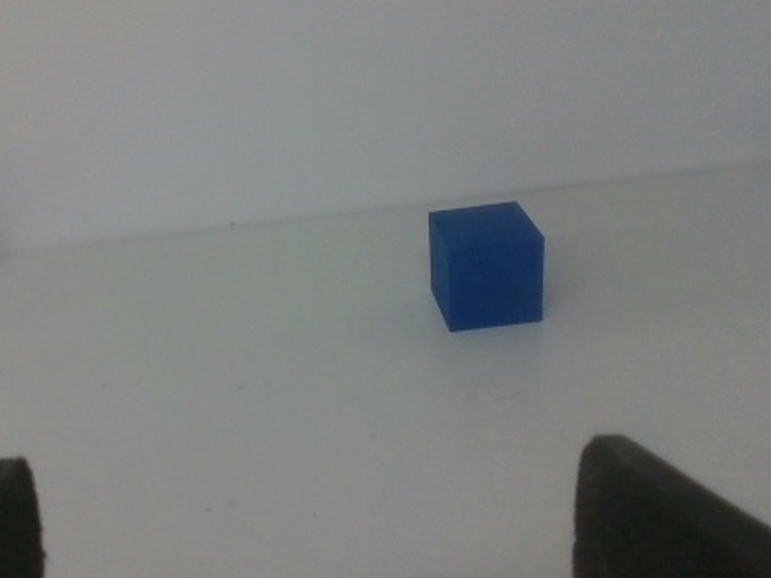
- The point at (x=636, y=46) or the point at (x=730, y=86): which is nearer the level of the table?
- the point at (x=730, y=86)
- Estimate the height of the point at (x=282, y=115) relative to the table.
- approx. 82 mm
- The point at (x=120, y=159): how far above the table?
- approx. 66 mm
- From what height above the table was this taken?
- approx. 255 mm
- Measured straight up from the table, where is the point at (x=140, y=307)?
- approx. 0 mm
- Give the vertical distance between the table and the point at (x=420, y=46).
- approx. 117 mm
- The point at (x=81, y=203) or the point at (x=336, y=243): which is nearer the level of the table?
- the point at (x=336, y=243)
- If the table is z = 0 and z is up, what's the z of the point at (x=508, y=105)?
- approx. 68 mm
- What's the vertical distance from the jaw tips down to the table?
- approx. 176 mm
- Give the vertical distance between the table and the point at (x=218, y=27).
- approx. 148 mm
